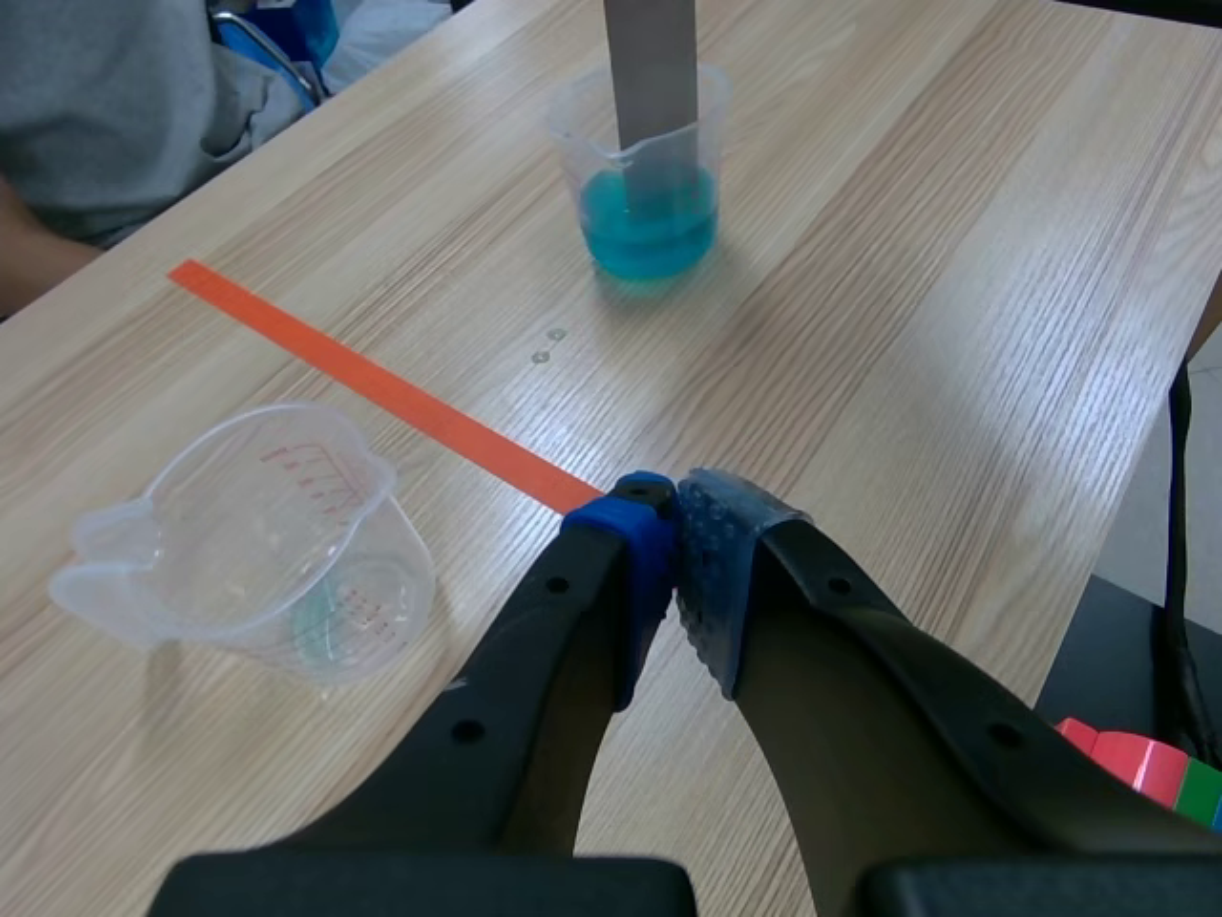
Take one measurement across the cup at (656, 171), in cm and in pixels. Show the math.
Real size ≈ 7.8 cm
Opposite edges: (566, 171), (718, 171)
Size in the image = 718 - 566 = 152 px
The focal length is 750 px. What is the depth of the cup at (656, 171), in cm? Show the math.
Distance = focal length * real size / size in the image = 750 * 7.8 / 152 = 38.5 cm
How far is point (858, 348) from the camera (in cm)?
38.2
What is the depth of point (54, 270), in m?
0.601
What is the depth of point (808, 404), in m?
0.366
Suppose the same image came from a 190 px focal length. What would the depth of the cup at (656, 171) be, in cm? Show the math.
Distance = focal length * real size / size in the image = 190 * 7.8 / 152 = 9.8 cm
